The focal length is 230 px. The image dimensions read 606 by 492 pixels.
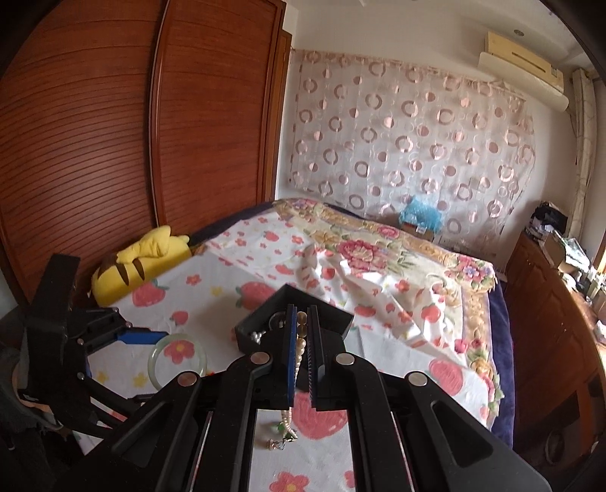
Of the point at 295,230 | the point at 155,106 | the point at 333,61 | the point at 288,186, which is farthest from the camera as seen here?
the point at 288,186

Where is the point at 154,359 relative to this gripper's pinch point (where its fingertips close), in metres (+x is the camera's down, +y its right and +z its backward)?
(0.072, -0.154, -0.060)

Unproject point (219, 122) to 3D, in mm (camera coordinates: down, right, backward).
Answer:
(-618, -384, -916)

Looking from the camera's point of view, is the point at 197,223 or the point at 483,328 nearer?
the point at 483,328

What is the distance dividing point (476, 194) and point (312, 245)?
1.49 meters

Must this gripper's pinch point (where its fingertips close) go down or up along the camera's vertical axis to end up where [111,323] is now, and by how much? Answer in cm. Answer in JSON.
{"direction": "down", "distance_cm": 3.7}

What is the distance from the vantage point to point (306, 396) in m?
0.27

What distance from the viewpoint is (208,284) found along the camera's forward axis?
0.44 meters

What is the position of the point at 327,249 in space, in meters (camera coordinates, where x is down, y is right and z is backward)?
(-0.027, 0.123, -1.111)

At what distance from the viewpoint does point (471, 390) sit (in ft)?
0.87

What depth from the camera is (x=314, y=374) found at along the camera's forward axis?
74mm

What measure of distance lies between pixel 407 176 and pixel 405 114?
547 millimetres

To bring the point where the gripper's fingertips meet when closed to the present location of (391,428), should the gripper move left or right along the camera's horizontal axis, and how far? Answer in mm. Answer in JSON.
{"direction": "right", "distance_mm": 22}

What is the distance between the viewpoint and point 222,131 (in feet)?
3.13

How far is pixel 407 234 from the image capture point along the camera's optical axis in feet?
4.28

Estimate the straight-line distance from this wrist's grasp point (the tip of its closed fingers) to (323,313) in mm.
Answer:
237

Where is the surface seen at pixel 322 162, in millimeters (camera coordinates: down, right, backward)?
(-872, 192, -2067)

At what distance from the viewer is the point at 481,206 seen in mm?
1470

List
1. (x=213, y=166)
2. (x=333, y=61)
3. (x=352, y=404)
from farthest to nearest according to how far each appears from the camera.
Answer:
(x=333, y=61)
(x=213, y=166)
(x=352, y=404)

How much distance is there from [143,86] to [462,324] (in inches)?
60.62

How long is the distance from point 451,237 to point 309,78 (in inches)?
75.73

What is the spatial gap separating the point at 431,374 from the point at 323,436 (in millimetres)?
204

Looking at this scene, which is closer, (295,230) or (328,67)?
(295,230)

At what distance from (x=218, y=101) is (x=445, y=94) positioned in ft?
5.47

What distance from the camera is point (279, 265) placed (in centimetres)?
94.1

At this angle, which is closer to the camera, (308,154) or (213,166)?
(213,166)

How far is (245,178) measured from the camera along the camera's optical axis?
124.2 centimetres
